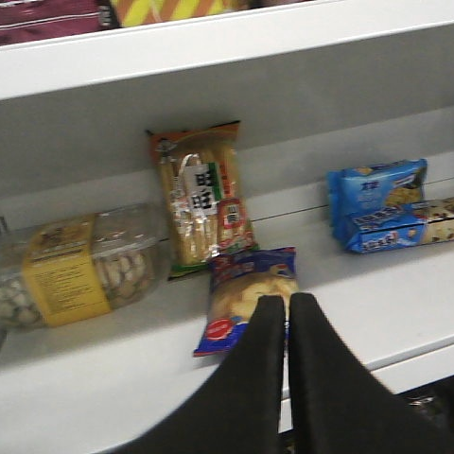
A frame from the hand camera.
The blue snack bag at (244, 276) — how far ahead of the fingertips along the approach axis? Use millimeters. Format: JSON
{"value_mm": 394}
Is it a move to the right to line the TCP up with the blue snack bag at (244, 276)? Format: JSON
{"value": false}
